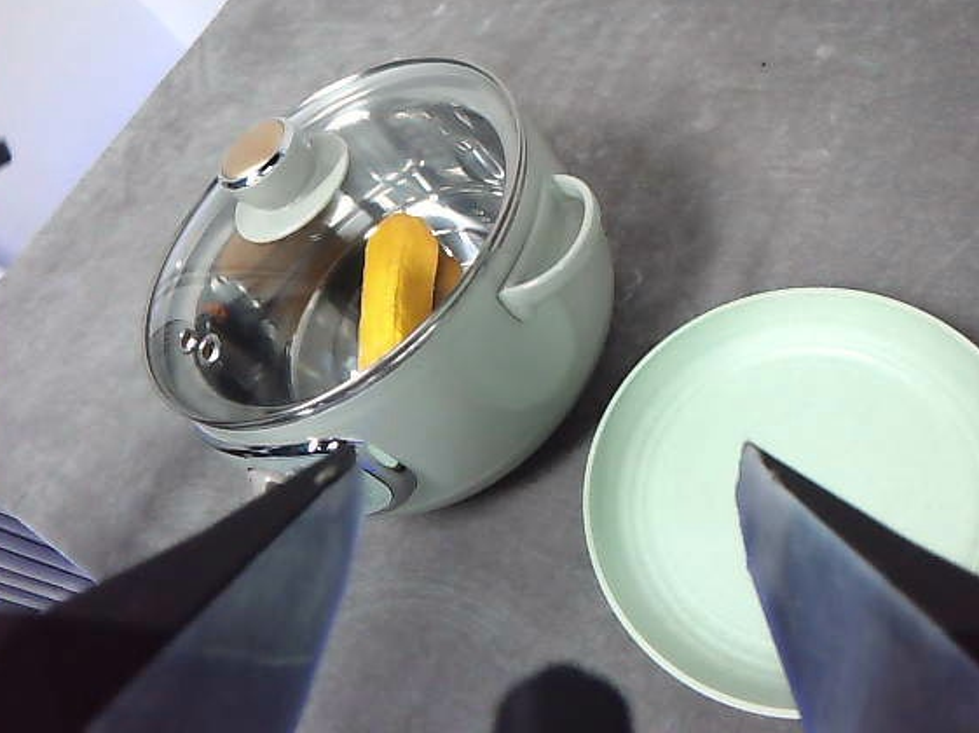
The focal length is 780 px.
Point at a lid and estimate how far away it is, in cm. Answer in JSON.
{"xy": [252, 318], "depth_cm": 46.1}
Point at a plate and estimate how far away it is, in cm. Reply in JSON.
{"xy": [854, 384], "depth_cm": 38.2}
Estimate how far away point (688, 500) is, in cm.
39.1
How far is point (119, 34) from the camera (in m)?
1.267
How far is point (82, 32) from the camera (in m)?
1.234
